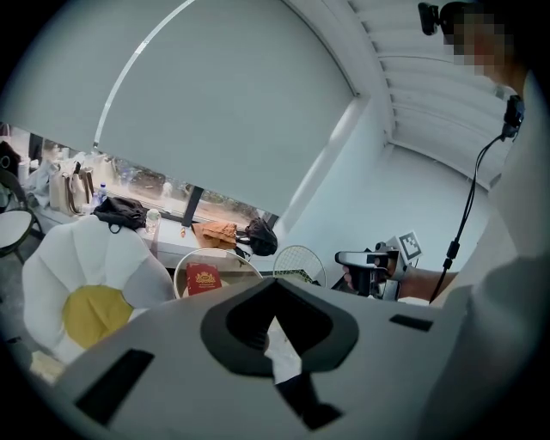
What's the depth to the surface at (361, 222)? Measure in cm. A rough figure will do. 171 cm
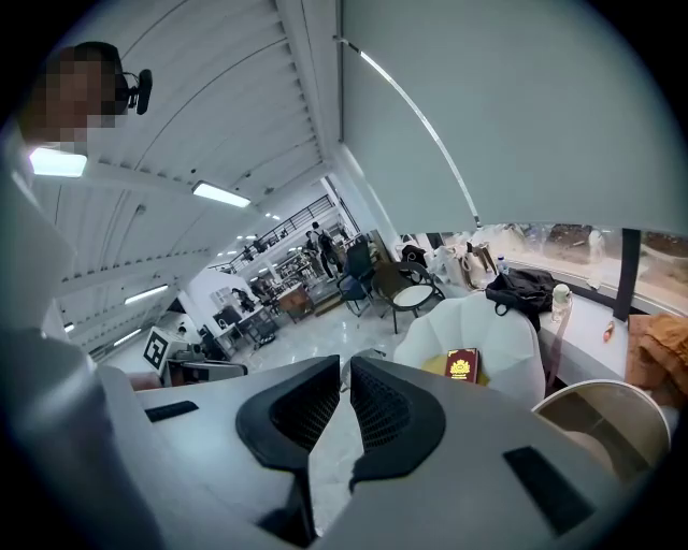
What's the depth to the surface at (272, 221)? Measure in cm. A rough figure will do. 398 cm
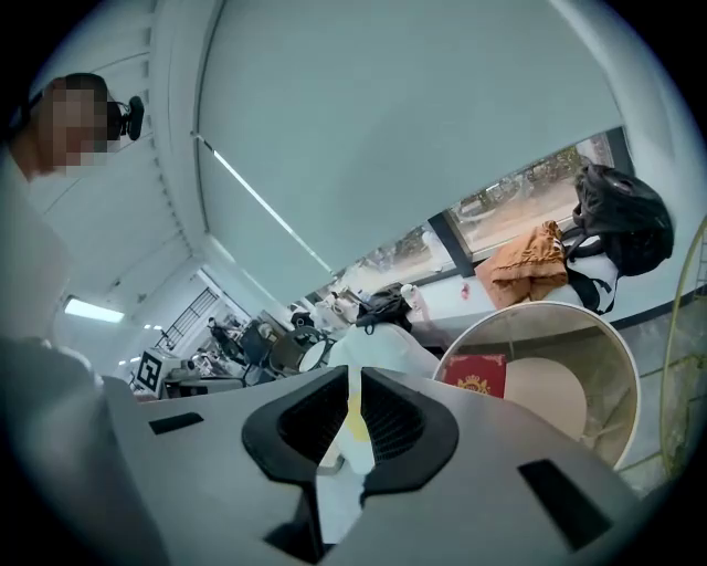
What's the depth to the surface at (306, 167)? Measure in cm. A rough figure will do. 75 cm
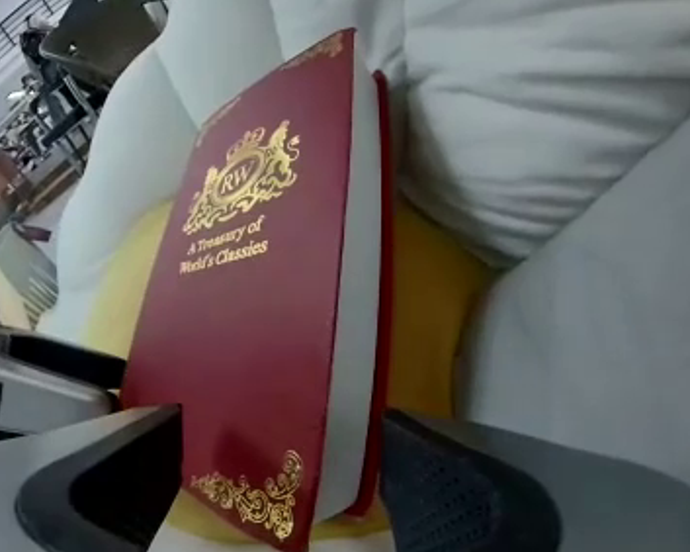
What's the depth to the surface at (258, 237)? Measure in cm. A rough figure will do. 14 cm
